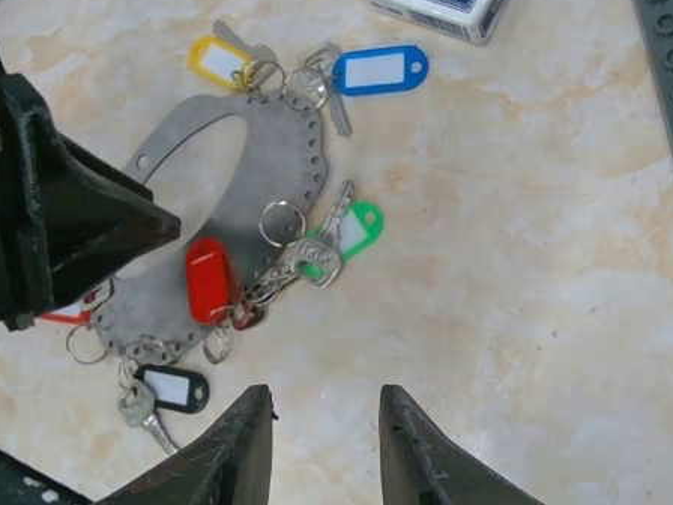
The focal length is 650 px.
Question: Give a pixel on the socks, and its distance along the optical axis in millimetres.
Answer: The camera can't see the socks from here.

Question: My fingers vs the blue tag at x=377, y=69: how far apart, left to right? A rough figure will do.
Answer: Probably 22 mm to the right.

